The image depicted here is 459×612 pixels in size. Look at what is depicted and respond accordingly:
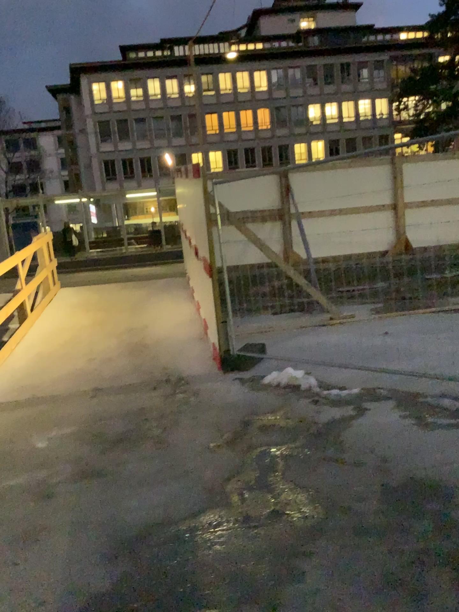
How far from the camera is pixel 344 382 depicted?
14.8 ft

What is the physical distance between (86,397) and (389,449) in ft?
9.53

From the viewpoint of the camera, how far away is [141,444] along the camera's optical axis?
3.67 m

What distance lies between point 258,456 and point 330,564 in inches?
44.7

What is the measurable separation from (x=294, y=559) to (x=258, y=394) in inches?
88.7

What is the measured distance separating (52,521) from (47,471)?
676 millimetres

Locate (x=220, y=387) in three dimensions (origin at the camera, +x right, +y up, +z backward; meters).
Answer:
(-0.08, -0.83, -4.75)

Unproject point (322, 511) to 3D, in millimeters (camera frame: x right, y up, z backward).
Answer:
(484, -1090, -2598)

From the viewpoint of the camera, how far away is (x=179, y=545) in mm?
2457

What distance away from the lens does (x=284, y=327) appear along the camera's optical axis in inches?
196

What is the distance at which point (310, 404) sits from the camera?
4133 mm

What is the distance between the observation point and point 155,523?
266 centimetres

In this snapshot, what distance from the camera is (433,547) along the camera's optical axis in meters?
2.22

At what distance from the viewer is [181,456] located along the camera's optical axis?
11.2 feet

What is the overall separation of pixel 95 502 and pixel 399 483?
5.63ft

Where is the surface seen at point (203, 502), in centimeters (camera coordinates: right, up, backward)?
(-14, -113, -282)

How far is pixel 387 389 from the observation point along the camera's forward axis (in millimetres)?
4227
